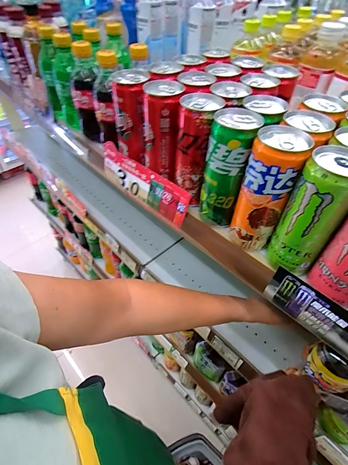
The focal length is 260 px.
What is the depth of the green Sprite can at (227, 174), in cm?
34.4
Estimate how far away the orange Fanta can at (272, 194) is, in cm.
31.5
